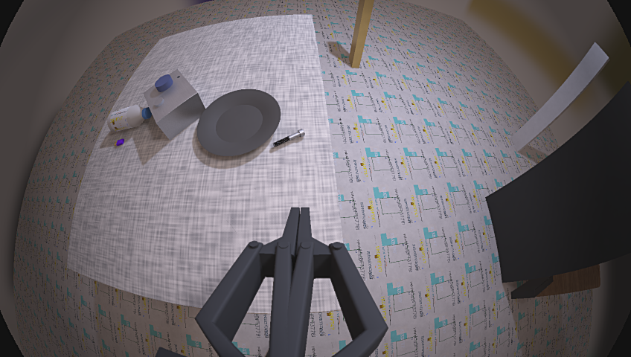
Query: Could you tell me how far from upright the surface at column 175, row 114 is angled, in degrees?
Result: 1
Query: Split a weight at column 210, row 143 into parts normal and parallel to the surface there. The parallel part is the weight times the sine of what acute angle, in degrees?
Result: 18
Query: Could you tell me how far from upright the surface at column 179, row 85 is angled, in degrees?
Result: 90
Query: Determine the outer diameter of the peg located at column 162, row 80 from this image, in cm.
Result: 4.6
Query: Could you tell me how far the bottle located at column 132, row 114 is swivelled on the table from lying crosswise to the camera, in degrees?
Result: 4
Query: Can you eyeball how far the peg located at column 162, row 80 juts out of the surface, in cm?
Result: 1.8
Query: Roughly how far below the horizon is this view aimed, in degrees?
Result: 65
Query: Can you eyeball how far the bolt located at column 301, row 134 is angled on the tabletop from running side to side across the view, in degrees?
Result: 30
